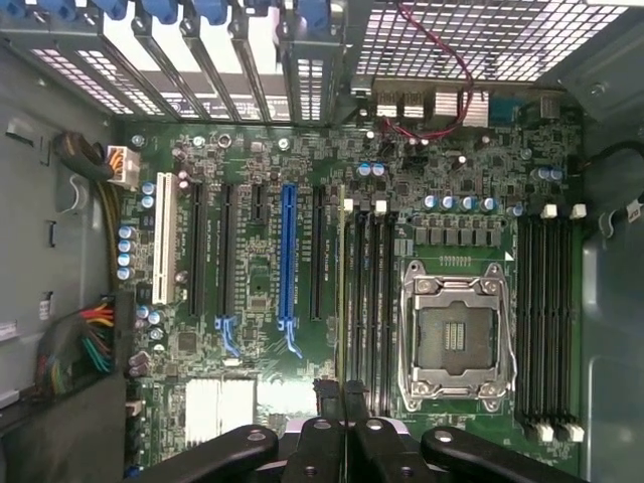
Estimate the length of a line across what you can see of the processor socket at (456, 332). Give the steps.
Real size ≈ 8.3 cm
Edges: (456, 276), (456, 397)
Apparent size = 397 - 276 = 121 px
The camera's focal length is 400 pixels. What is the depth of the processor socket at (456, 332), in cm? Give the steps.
Depth = focal length × real size / apparent size = 400 × 8.3 / 121 = 27.4 cm
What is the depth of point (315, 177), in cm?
27.7
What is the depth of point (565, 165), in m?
0.282
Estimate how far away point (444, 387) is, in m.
0.270
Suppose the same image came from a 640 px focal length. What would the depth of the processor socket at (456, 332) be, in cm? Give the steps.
Depth = focal length × real size / apparent size = 640 × 8.3 / 121 = 43.9 cm
